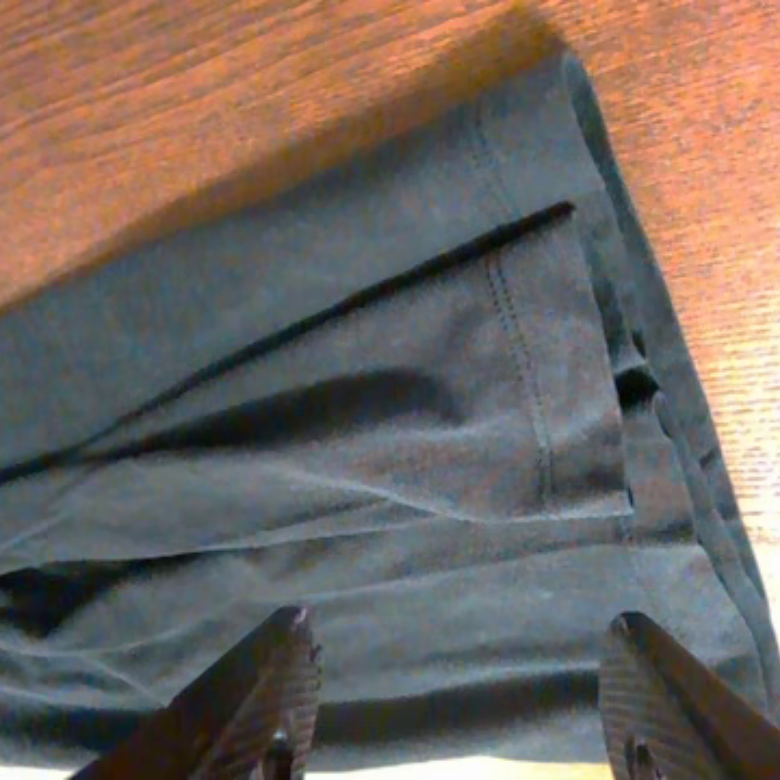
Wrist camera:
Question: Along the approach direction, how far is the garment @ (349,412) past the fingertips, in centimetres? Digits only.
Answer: 11

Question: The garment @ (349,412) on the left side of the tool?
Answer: Yes.

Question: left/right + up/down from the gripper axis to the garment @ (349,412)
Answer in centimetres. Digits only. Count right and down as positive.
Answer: (-3, 2)

